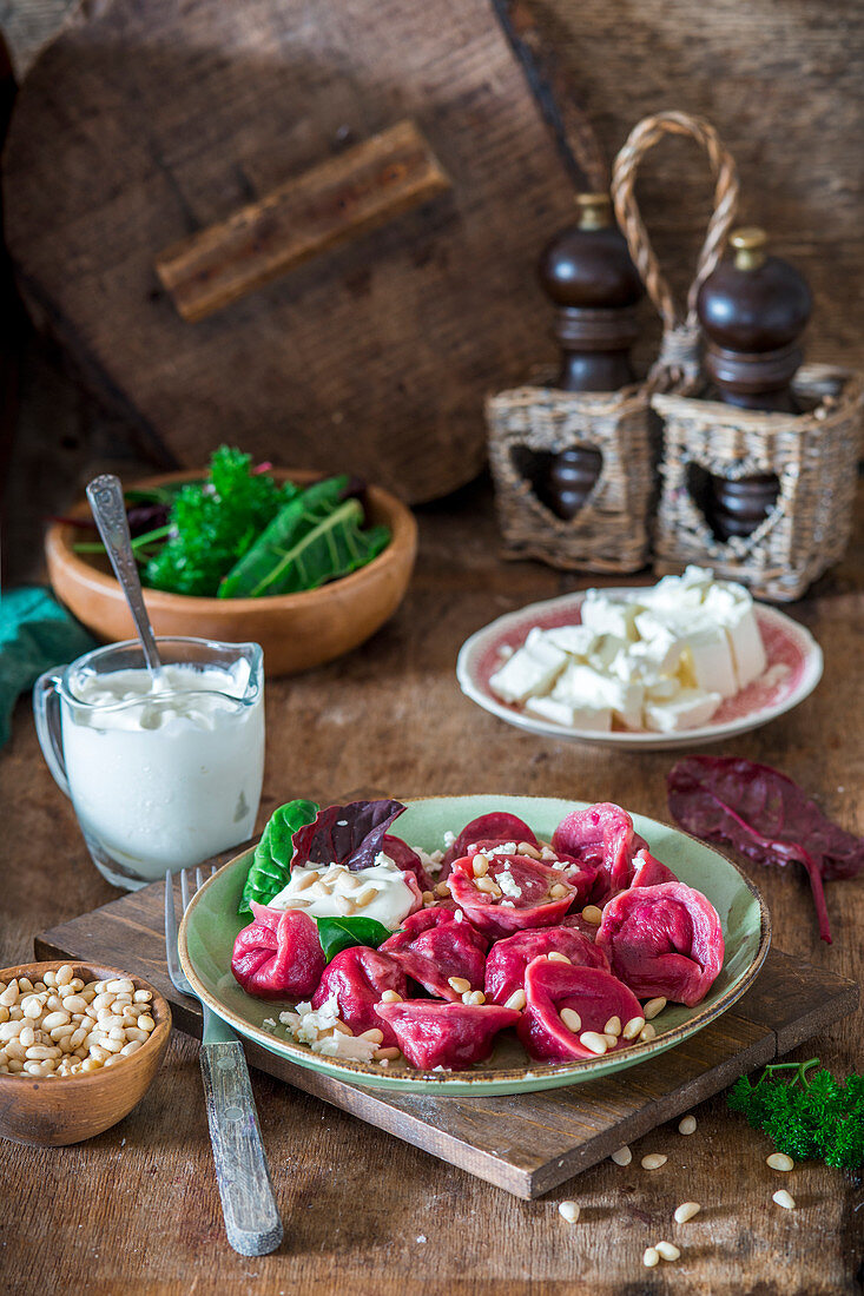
The estimated depth of the green ceramic plate at <507, 1055> from the camera is 68.3 centimeters.
The straight-line distance between the small wooden bowl at <248, 620> and the wicker basket holder at <740, 441> is 28.3 centimeters.
The metal fork at <228, 1106> lies at a distance from the green ceramic plate at <507, 1055> of about 9.7 centimeters.
Taking the wooden plank at <534, 1118> as the reference, the pink ceramic plate at <726, 720> is farther away by 26.9 centimeters.
When the small wooden bowl at <248, 620> and the metal fork are compared by camera distance, the farther is the small wooden bowl.
The image puts the wicker basket holder at <740, 441> at a depth of 106.1 centimeters.
The vector from the spot at pixel <593, 335> to the wooden plank at <534, 1118> has a length of 55.1 centimeters.
